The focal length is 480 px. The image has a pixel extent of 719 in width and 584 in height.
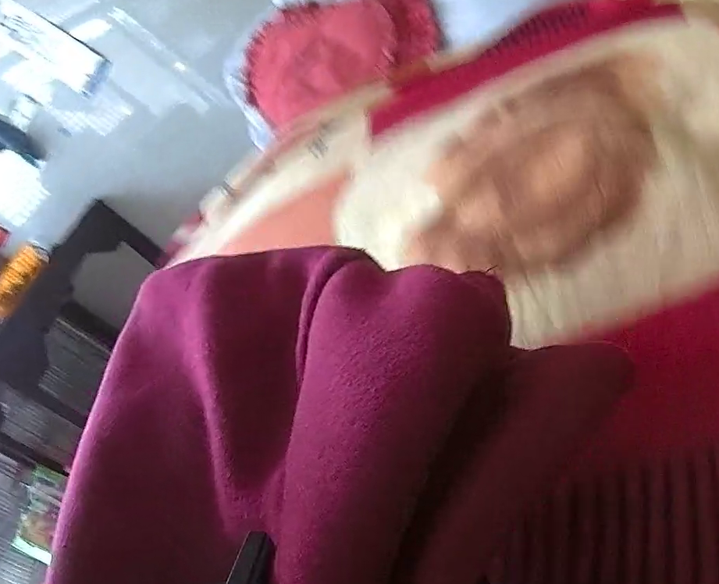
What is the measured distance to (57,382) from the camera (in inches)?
83.52

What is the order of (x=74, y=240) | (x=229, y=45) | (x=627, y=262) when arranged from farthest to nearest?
(x=74, y=240)
(x=229, y=45)
(x=627, y=262)

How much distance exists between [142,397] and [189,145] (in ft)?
5.14

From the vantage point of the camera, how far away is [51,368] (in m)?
2.12

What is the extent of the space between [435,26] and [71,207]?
1.75 metres

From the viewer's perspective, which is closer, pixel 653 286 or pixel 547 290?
pixel 653 286

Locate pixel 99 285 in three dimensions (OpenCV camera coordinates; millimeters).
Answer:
(-1241, -97, 2101)

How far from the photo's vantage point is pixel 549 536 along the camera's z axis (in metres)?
0.15

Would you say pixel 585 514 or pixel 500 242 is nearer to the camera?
pixel 585 514

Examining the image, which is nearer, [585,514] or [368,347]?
[368,347]

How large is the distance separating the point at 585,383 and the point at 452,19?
2.417ft

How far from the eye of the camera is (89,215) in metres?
1.71

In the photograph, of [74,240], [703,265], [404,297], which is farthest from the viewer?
[74,240]

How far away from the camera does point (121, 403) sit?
170 mm

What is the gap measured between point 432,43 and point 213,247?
0.47 m

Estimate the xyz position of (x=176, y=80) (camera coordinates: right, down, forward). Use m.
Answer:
(-0.557, -0.710, 1.364)

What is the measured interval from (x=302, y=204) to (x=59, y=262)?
5.151ft

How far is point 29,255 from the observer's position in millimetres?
1535

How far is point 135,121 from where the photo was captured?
58.75 inches

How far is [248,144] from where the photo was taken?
1513 mm

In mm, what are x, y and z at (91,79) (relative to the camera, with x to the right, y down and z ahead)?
(-878, -801, 1368)

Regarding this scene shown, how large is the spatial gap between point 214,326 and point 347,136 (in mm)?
340

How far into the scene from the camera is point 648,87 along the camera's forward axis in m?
0.23
